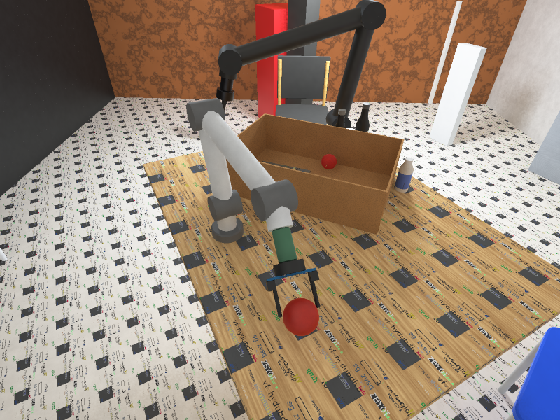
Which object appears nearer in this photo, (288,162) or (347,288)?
(347,288)

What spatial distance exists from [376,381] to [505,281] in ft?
1.72

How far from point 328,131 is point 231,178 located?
18.49 inches

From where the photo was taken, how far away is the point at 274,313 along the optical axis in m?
0.87

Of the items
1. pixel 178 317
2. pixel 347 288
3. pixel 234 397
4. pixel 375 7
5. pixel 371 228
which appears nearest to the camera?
pixel 347 288

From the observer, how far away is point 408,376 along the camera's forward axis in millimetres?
741

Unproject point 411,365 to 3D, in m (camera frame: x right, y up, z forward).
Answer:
(0.300, -0.352, 0.763)

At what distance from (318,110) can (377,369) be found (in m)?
2.35

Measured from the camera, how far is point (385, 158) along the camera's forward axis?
54.07 inches

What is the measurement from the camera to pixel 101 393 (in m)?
1.43

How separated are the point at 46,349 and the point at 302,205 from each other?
141.7 cm

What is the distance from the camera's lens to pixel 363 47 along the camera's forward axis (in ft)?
4.58

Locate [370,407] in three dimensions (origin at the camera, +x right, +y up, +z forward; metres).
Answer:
(0.186, -0.405, 0.691)

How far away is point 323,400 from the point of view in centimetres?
70.0

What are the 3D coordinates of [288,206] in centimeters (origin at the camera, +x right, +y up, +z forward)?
(2.0, 0.9, 76.9)

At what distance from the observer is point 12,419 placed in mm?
1345

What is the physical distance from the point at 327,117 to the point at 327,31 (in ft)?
1.32

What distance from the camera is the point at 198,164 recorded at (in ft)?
4.78

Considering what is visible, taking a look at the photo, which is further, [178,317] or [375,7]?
[178,317]

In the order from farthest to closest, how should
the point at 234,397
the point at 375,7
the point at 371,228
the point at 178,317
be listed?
the point at 178,317, the point at 234,397, the point at 375,7, the point at 371,228

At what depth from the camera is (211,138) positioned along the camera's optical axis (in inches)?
34.97

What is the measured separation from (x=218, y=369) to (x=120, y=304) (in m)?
0.67

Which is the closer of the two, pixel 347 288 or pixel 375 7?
pixel 347 288
